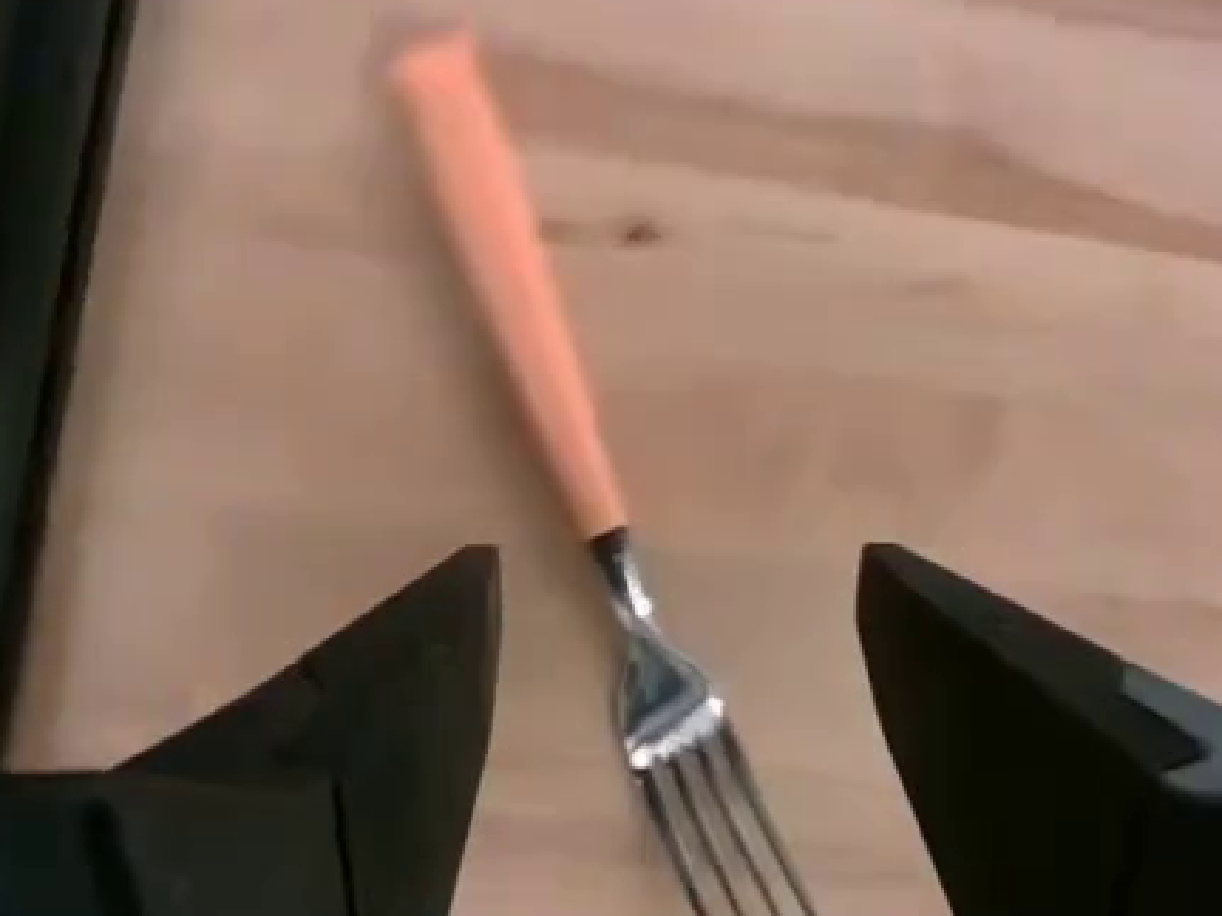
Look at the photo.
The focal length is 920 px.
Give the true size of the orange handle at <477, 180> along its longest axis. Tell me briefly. About 117 mm.
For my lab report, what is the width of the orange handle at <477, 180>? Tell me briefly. My estimate is 17 mm.
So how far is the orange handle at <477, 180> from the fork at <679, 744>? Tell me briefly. They're about 133 mm apart.
